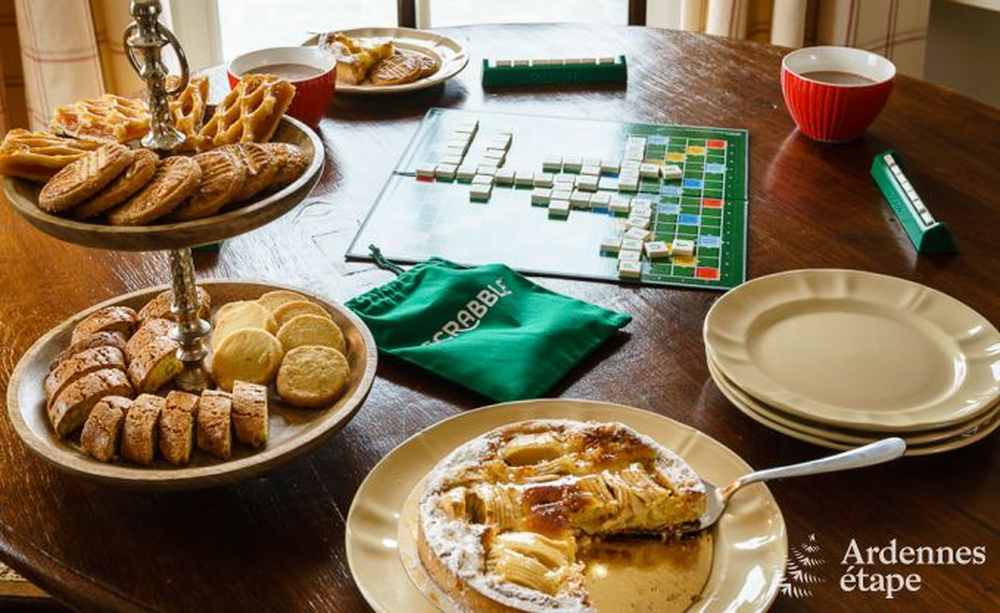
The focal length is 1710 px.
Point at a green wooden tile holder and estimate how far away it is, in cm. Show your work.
Position in the image: (554, 71)
Edges: (483, 74), (628, 69)
Size in pixels = sqrt((628 - 483)^2 + (74 - 69)^2) = 145 px
Actual size: about 16.9 cm
Distance = focal length * actual size / size in pixels = 1710 * 16.9 / 145 = 199.3 cm
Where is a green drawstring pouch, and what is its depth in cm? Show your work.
Position in the image: (483, 327)
Edges: (348, 304), (598, 345)
Size in pixels = sqrt((598 - 348)^2 + (345 - 304)^2) = 253 px
Actual size: about 22.7 cm
Distance = focal length * actual size / size in pixels = 1710 * 22.7 / 253 = 153.4 cm
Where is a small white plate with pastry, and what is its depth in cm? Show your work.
Position in the image: (391, 59)
Edges: (305, 43), (467, 62)
Size in pixels = sqrt((467 - 305)^2 + (62 - 43)^2) = 163 px
Actual size: about 18.8 cm
Distance = focal length * actual size / size in pixels = 1710 * 18.8 / 163 = 197.2 cm
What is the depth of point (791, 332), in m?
1.511
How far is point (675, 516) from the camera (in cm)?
129.8
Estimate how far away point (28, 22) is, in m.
2.368
